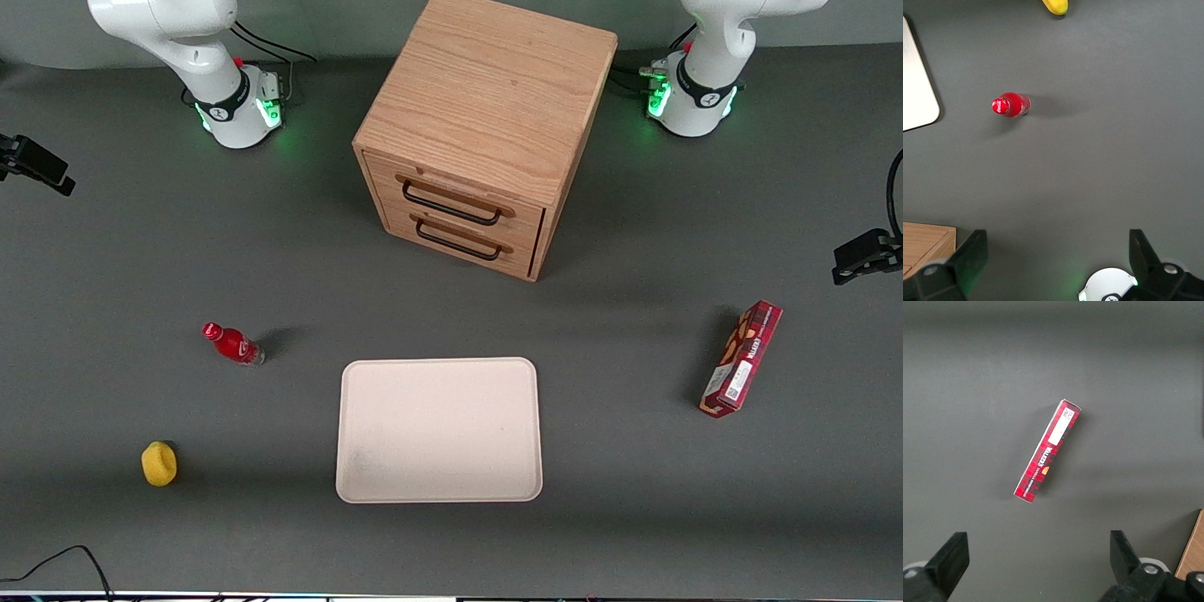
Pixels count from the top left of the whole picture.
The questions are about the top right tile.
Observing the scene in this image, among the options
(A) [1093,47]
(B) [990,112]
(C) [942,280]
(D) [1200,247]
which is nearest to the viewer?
(C) [942,280]

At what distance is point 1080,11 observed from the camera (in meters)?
0.569

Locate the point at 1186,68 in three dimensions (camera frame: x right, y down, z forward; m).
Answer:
(0.333, -0.206, 0.582)

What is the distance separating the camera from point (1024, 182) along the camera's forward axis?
653 mm

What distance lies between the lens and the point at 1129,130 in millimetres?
618

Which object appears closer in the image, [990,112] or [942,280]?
[942,280]

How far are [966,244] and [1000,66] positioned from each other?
0.547 metres

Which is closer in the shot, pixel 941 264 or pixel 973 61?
pixel 941 264

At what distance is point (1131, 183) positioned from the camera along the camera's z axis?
25.36 inches

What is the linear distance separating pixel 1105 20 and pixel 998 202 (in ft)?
1.765

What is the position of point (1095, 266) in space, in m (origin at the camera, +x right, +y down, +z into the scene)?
(0.123, 0.337, 0.693)

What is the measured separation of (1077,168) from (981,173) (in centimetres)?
25.2

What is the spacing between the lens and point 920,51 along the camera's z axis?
0.602 m

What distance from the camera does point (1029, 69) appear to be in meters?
0.600

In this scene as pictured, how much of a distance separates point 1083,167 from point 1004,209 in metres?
0.244

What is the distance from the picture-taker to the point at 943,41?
23.47 inches

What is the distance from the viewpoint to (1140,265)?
11.1 cm
